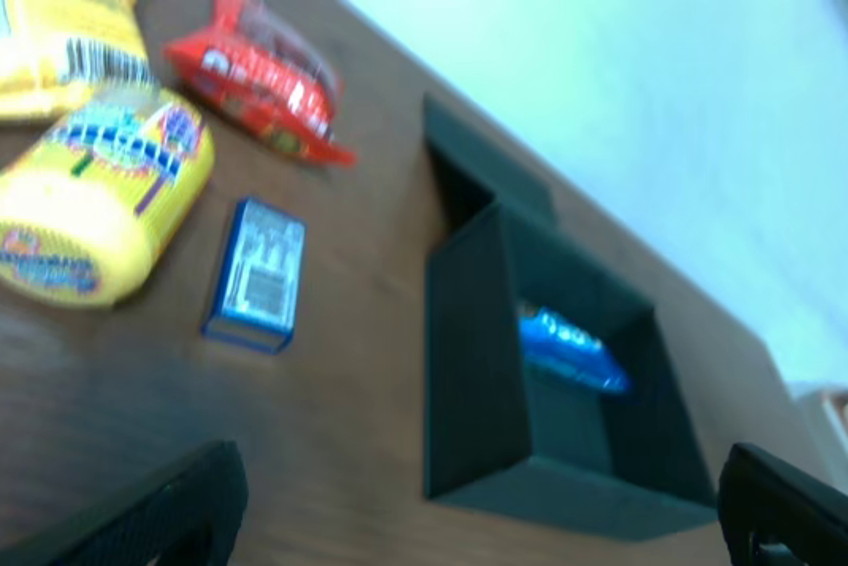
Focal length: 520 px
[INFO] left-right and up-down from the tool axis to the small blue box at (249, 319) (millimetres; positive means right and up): [-105, -45]
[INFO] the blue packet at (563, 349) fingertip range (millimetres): 310
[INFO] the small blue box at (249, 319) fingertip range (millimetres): 176
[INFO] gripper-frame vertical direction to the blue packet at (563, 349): down
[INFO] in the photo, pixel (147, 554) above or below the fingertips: below
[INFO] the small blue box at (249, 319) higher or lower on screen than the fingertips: higher
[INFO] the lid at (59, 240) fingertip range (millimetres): 170
